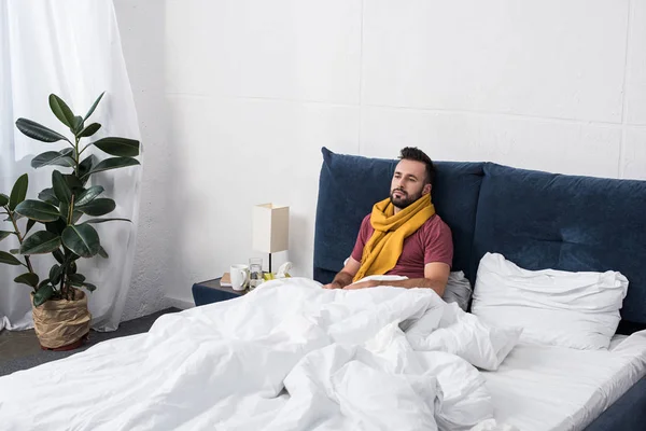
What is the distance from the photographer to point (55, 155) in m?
4.36

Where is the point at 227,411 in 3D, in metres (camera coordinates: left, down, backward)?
(0.27, 0.55, -2.34)

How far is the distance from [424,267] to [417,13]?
1.23 metres

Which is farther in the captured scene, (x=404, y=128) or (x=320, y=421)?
(x=404, y=128)

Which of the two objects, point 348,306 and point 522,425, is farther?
point 348,306

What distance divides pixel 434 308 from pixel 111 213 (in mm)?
2352

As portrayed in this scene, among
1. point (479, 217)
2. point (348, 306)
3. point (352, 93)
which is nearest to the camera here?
point (348, 306)

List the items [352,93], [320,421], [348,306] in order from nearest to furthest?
[320,421] < [348,306] < [352,93]

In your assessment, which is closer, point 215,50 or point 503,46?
point 503,46

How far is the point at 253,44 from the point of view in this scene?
15.1 ft

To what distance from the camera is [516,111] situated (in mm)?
3713

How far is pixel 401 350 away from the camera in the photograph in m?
2.63

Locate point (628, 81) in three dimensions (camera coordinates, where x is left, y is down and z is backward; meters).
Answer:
(-1.25, -0.55, -3.41)

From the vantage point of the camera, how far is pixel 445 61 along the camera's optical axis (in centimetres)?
389

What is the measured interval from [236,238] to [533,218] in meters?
2.01

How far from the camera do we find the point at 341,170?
3949 mm

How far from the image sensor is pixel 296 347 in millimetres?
2617

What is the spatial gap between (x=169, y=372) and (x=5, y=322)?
8.33 feet

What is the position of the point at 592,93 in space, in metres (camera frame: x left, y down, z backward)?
(-1.13, -0.51, -3.50)

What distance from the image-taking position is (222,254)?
4949 mm

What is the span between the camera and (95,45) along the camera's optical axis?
4.58 m

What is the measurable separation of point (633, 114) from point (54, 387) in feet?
8.04

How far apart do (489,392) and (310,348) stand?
0.57 m
